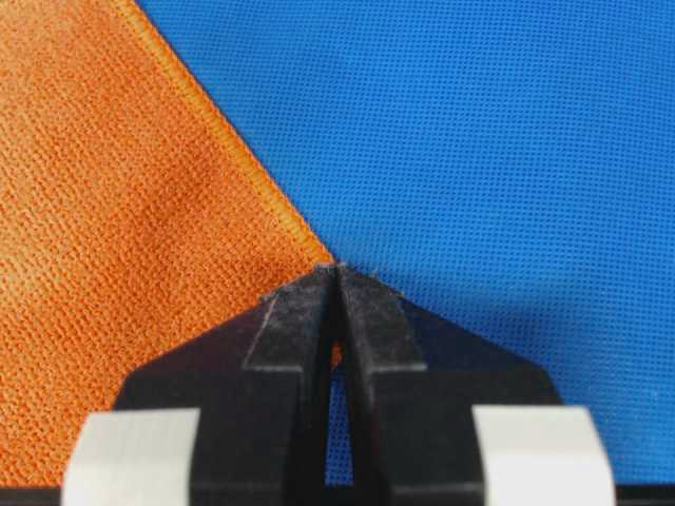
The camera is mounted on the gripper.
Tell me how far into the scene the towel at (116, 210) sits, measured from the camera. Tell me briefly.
Estimated at 17.4 cm.
